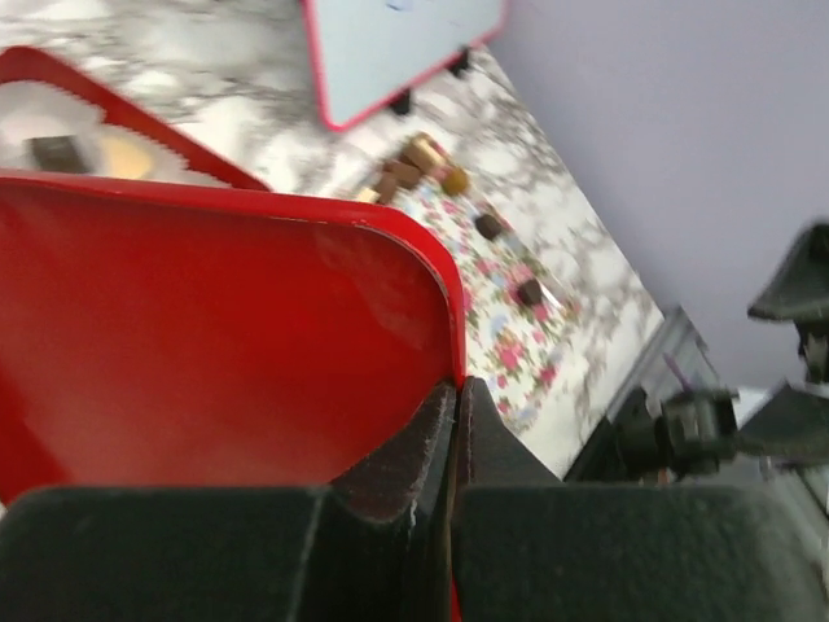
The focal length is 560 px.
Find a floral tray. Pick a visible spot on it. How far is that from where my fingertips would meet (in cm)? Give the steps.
Where the fingertips would meet: pixel (461, 388), depth ≈ 14.9 cm
Floral tray: pixel (518, 331), depth ≈ 63.2 cm
Forward = object depth − fingertip depth = 63.2 − 14.9 = 48.3 cm
Right of the fingertips ≈ 4.1 cm
Down from the fingertips ≈ -0.3 cm
Total distance = √(forward² + right² + down²) = √(48.3² + 4.1² + (-0.3)²) = 48.5 cm
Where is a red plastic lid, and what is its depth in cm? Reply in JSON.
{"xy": [198, 336], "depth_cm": 16.0}
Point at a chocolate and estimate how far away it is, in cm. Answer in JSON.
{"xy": [53, 149], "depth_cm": 36.7}
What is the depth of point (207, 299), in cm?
15.4
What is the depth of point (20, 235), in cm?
15.7
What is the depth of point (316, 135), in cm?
54.6
